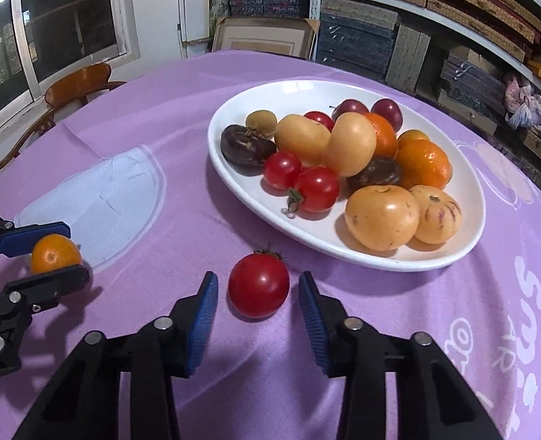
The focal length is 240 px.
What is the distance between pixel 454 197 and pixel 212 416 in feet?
0.811

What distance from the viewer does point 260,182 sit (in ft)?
0.571

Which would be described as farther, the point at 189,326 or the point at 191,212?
the point at 191,212

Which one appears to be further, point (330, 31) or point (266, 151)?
point (330, 31)

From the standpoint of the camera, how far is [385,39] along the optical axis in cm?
81.4

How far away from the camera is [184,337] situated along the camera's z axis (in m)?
0.073

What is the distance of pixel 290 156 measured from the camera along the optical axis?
6.27 inches

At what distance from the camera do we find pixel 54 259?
0.300ft

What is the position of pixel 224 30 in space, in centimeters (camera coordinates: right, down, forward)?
(-25.6, -114.5, 108.8)

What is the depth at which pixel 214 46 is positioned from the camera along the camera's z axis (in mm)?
1177

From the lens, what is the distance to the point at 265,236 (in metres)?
0.158

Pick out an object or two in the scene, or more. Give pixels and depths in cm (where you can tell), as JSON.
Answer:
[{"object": "white plate", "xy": [467, 243]}, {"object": "red tomato", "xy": [258, 285], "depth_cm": 10.9}, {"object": "purple tablecloth", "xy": [183, 181], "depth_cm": 18.9}]

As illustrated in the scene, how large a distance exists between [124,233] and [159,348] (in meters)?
0.120

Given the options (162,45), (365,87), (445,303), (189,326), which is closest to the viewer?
(189,326)

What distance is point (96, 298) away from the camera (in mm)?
120

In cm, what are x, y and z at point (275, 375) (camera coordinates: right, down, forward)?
(0.4, 7.9, 10.3)

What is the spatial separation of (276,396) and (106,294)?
120 millimetres

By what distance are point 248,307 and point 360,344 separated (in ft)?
0.191
